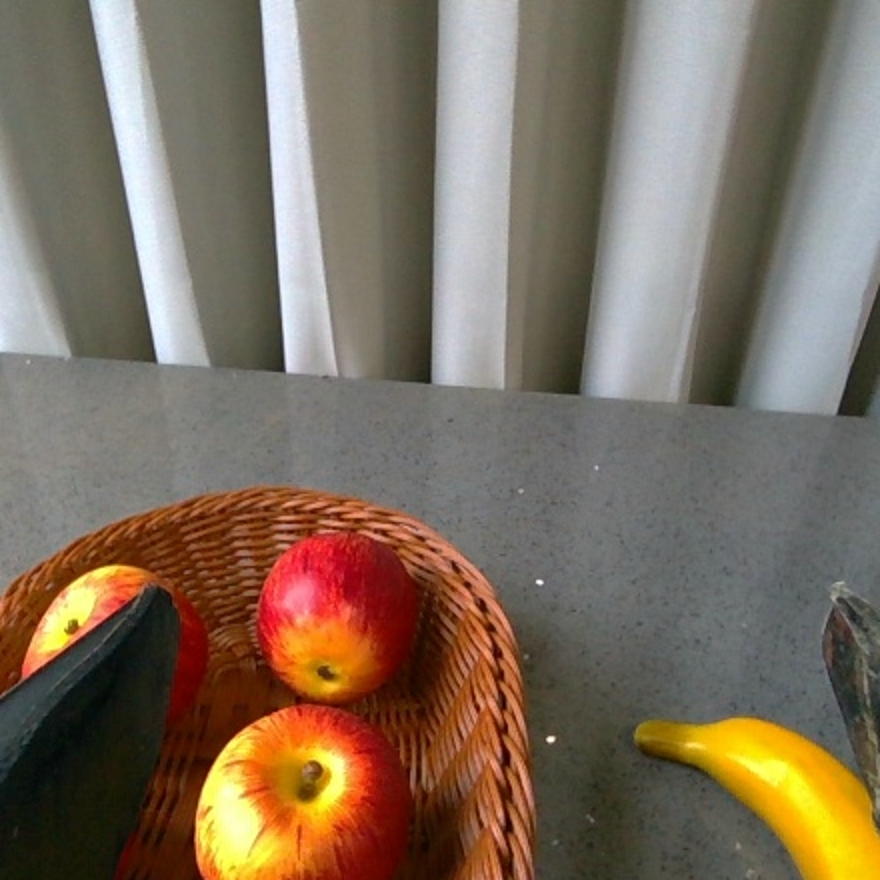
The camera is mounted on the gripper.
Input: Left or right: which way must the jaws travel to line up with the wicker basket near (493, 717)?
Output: Right
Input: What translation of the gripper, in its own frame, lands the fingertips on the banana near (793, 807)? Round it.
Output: Right by 6 inches, down by 9 inches, forward by 5 inches
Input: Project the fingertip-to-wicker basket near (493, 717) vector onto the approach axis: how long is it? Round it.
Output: ~5 inches
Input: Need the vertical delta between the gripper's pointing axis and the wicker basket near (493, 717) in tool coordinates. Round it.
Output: Down by 7 inches
